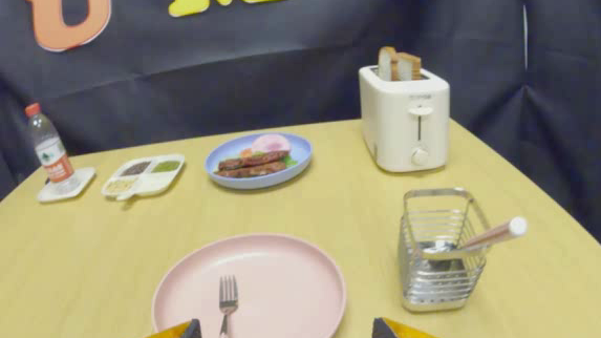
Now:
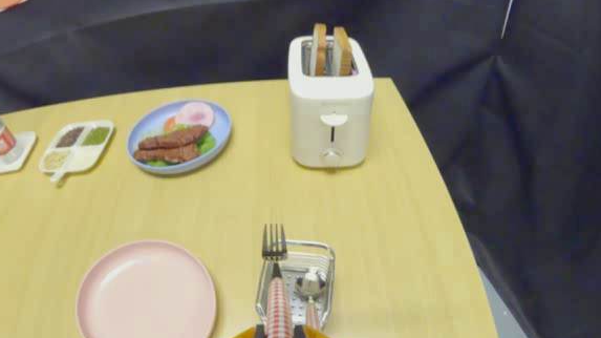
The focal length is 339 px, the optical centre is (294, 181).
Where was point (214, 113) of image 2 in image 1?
[290, 142]
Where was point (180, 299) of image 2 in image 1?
[294, 294]
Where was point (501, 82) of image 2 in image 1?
[535, 110]
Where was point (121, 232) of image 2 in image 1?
[206, 240]
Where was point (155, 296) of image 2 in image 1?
[260, 294]
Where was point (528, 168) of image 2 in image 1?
[577, 181]
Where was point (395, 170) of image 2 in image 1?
[477, 172]
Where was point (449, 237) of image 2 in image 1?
[546, 213]
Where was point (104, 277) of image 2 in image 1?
[188, 280]
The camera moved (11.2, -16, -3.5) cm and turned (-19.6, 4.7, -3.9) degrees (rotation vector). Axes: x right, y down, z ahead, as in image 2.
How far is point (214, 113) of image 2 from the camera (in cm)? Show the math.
Same point in image 1: (290, 142)
Lens distortion: too large to triangulate
Depth: about 64.7 cm
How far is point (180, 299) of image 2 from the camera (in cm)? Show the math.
Same point in image 1: (294, 294)
Lens distortion: too large to triangulate
Depth: about 39.1 cm
